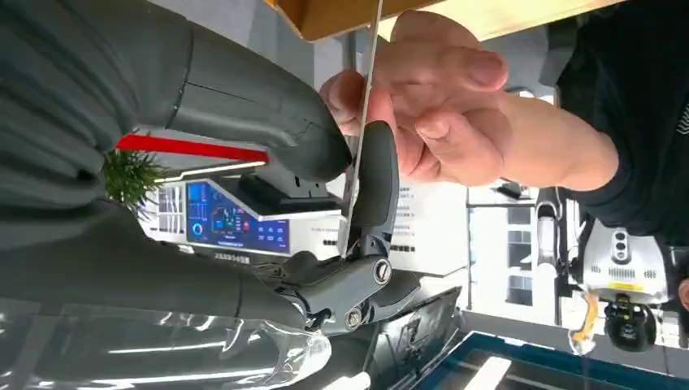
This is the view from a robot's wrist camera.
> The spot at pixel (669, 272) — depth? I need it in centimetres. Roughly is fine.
about 137 centimetres
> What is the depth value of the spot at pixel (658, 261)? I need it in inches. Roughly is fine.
about 54 inches
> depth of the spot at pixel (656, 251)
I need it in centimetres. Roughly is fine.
about 136 centimetres
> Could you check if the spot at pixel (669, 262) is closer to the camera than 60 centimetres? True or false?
false
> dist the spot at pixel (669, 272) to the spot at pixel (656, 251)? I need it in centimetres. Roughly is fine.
about 10 centimetres
